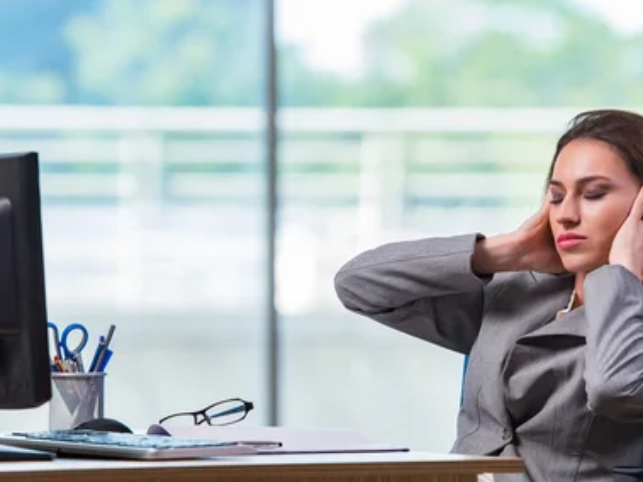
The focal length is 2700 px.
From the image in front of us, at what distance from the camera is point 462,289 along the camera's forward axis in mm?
4399

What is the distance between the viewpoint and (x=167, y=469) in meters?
3.04

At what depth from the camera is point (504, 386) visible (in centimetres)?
414

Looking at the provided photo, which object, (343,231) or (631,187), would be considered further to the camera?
(343,231)

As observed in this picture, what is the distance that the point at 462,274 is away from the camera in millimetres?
4361

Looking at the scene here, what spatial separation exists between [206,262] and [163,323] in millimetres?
206

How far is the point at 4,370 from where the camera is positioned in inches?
134

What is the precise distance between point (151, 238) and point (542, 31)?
4.13 ft

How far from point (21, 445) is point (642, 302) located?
96 cm

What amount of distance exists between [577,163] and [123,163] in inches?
135

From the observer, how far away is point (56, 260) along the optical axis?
735 centimetres

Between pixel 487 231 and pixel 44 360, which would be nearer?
pixel 44 360

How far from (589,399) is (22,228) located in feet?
2.97

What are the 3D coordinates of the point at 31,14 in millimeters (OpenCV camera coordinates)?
(-789, -616, 7328)

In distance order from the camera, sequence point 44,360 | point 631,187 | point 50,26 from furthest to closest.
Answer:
1. point 50,26
2. point 631,187
3. point 44,360

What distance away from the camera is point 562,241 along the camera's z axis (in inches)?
163

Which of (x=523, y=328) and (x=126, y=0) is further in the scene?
(x=126, y=0)

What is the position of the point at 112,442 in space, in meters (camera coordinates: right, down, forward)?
(-0.25, 0.24, 3.27)

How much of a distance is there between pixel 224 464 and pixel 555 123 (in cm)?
466

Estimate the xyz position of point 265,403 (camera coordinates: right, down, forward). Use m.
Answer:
(-0.16, 0.45, 7.54)

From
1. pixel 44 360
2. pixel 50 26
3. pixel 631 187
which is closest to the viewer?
pixel 44 360

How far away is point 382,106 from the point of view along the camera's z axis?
757 cm

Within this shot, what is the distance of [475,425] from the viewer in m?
4.22
